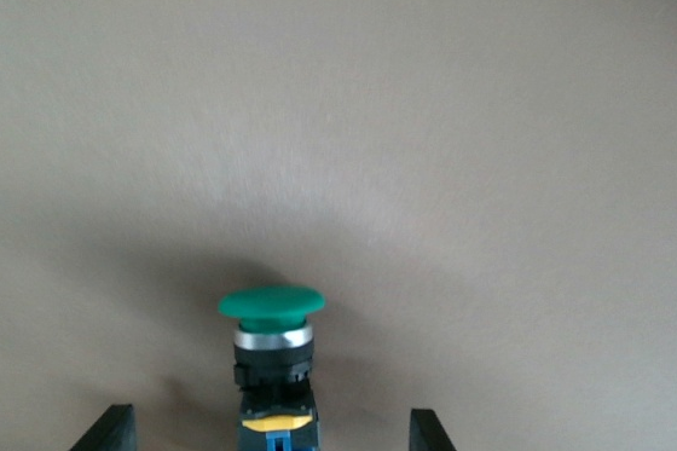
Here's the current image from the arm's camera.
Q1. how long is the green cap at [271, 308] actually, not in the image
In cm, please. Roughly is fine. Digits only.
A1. 4

